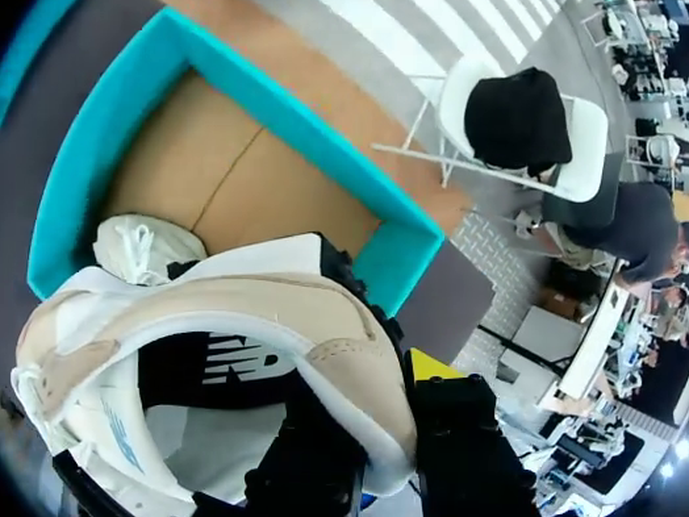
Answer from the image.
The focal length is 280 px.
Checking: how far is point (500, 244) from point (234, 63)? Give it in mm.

The distance is about 1727 mm.

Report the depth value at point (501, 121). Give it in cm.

68.3 cm from the camera.

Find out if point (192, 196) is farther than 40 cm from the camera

no

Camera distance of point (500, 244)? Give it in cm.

Around 153.2 cm.

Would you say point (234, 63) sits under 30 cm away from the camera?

yes

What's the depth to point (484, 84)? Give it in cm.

I'd say 72.5 cm.

